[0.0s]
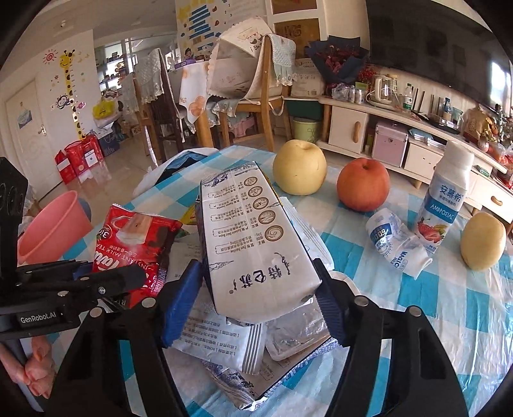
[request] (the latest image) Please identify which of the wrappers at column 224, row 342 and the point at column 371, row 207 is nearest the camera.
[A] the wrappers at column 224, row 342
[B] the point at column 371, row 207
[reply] [A] the wrappers at column 224, row 342
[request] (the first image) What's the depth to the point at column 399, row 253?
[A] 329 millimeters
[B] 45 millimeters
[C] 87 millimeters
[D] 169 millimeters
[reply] [D] 169 millimeters
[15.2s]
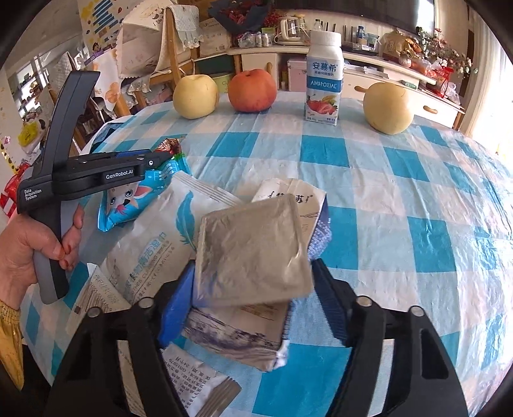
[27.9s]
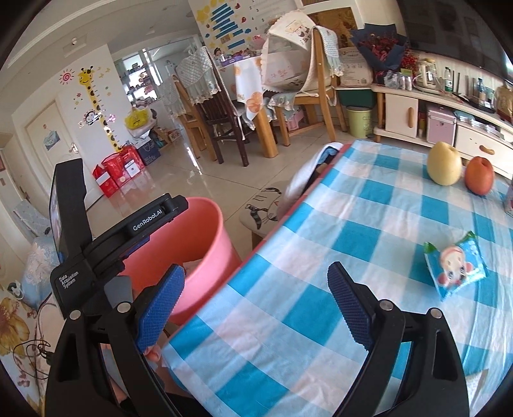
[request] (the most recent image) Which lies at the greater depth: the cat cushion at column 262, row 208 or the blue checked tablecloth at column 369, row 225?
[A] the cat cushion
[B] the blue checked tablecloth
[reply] [A] the cat cushion
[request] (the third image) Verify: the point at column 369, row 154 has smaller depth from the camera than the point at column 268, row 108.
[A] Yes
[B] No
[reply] [A] Yes
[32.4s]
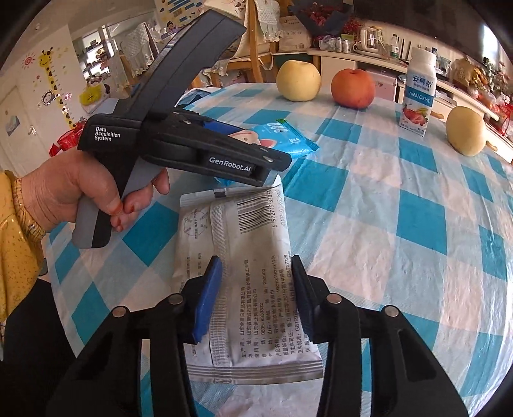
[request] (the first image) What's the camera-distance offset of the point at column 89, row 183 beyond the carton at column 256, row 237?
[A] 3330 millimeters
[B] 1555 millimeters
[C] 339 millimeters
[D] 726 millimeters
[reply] [B] 1555 millimeters
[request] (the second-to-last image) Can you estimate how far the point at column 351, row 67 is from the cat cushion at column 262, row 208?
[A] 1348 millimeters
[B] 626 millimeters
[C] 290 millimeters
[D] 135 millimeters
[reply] [A] 1348 millimeters
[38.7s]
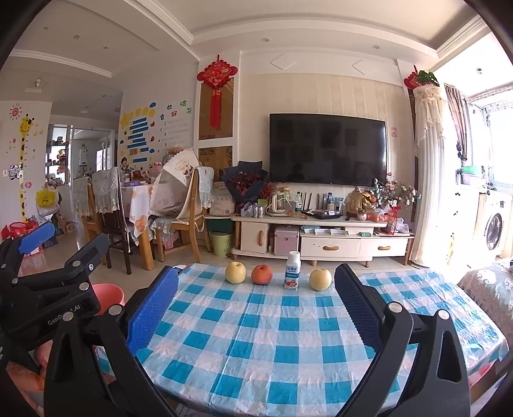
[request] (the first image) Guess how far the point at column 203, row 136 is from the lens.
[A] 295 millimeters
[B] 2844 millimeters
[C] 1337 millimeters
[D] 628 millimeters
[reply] [C] 1337 millimeters
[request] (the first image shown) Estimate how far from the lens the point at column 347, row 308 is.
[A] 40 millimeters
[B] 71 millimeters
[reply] [B] 71 millimeters
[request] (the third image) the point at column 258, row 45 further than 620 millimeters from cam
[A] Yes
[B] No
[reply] [A] Yes
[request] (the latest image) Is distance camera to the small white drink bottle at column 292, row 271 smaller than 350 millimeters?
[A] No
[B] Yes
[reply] [A] No
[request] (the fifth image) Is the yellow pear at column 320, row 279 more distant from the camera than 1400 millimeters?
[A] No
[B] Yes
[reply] [A] No
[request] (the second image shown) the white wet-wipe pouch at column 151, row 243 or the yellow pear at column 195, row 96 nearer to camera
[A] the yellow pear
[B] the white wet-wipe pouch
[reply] [B] the white wet-wipe pouch
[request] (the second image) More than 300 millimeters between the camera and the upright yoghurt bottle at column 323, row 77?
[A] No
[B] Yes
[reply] [A] No
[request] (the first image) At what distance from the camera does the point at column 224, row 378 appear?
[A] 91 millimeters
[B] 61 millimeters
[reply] [A] 91 millimeters
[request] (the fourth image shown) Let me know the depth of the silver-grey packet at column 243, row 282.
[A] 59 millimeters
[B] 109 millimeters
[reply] [B] 109 millimeters
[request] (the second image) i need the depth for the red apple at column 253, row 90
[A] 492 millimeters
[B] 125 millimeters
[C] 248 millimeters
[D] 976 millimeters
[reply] [C] 248 millimeters
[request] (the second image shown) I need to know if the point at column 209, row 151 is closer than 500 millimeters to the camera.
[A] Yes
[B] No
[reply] [A] Yes
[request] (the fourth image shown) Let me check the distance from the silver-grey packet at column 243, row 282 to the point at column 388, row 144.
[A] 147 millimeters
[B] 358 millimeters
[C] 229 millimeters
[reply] [C] 229 millimeters
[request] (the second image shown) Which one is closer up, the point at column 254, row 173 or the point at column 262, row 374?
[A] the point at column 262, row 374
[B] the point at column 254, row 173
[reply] [A] the point at column 262, row 374
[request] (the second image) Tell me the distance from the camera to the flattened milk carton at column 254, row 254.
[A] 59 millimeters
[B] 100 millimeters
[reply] [B] 100 millimeters
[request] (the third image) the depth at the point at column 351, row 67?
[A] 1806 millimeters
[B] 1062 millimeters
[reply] [B] 1062 millimeters
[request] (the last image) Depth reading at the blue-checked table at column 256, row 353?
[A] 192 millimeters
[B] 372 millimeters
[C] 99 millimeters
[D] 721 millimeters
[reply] [B] 372 millimeters
